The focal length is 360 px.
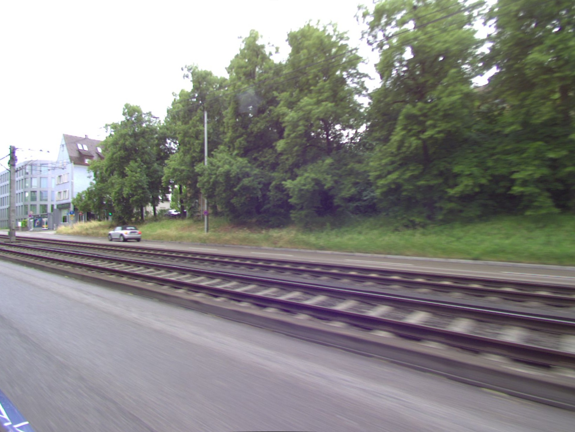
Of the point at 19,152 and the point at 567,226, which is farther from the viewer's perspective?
the point at 19,152

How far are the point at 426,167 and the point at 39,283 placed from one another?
19126mm

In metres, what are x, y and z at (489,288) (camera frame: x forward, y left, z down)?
(8.57, -4.73, 1.64)

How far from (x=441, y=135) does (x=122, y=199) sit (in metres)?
38.3

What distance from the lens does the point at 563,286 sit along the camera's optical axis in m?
8.38

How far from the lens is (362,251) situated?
1933cm

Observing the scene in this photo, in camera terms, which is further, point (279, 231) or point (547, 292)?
point (279, 231)

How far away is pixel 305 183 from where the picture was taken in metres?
22.5

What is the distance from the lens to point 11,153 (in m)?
27.3

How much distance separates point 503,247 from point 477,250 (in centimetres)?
101

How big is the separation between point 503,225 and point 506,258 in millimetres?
3369

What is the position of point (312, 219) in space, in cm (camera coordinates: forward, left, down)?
(2497, -173, 25)

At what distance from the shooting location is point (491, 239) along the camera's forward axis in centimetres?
1705

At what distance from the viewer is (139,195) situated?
40.0 meters

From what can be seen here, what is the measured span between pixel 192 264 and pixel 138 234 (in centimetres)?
1978

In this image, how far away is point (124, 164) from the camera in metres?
42.2

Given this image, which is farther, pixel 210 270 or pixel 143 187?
pixel 143 187

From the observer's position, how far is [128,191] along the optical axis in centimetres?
4022

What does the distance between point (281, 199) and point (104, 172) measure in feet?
93.3

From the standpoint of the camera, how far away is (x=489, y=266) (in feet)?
49.1

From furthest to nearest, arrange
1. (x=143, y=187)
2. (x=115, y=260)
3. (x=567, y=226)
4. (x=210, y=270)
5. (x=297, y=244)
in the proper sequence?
(x=143, y=187) > (x=297, y=244) > (x=567, y=226) > (x=115, y=260) > (x=210, y=270)

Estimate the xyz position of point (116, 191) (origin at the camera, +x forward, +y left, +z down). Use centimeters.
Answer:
(4109, 1989, -279)

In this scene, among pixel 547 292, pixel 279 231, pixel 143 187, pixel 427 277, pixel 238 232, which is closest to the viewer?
pixel 547 292
